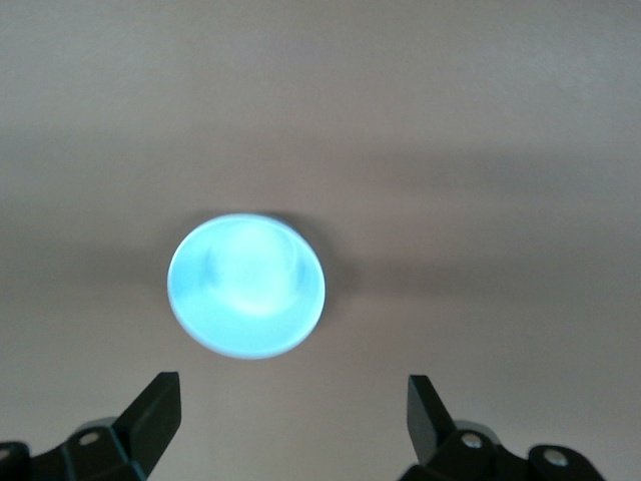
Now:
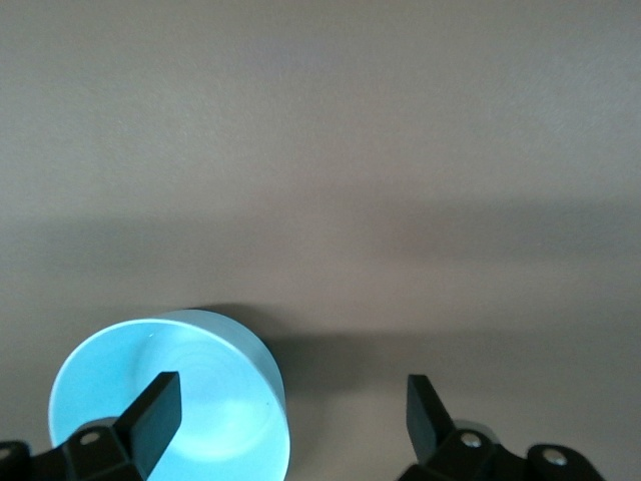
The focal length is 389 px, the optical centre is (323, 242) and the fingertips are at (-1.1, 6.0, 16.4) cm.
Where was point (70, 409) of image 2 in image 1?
[178, 283]
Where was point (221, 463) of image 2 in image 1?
[267, 319]
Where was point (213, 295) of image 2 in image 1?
[270, 204]
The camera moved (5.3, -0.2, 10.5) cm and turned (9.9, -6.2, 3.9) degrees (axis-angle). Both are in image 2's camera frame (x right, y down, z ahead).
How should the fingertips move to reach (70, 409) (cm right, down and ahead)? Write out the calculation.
Same point in image 1: (178, 283)
Lens distortion: small
Without the rotation = (178, 283) rotated by (-9.9, 6.2, -3.9) degrees = (225, 359)
Parallax in x = 225 - 70 = 155 px
Pixels from centre = 225 - 323 = -98 px
Depth = (focal length * move right - pixels from centre * move ahead) / parallax = (389 * 5.3 - (-98) * 10.5) / 155 = (2061.7 - (-1029)) / 155 = 3090.7 / 155 = 19.9 cm
Right of the camera ~ -13.1 cm
Down from the camera ~ 8.7 cm
From the fingertips = (right, down, depth) - fingertips = (-13.1, 8.7, 19.9) - (-1.1, 6.0, 16.4) = (-12.0, 2.7, 3.5) cm
If I closed now, would that point be between the fingertips? no
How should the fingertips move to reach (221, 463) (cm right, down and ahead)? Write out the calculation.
Same point in image 1: (267, 319)
Lens distortion: small
Without the rotation = (267, 319) rotated by (-9.9, 6.2, -3.9) degrees = (316, 393)
Parallax in x = 316 - 221 = 95 px
Pixels from centre = 316 - 323 = -7 px
Depth = (focal length * move right - pixels from centre * move ahead) / parallax = (389 * 5.3 - (-7) * 10.5) / 95 = (2061.7 - (-73.5)) / 95 = 2135.2 / 95 = 22.5 cm
Right of the camera ~ -5.9 cm
Down from the camera ~ 13.0 cm
From the fingertips = (right, down, depth) - fingertips = (-5.9, 13.0, 22.5) - (-1.1, 6.0, 16.4) = (-4.8, 7.0, 6.1) cm
If I closed now, would that point be between the fingertips? no
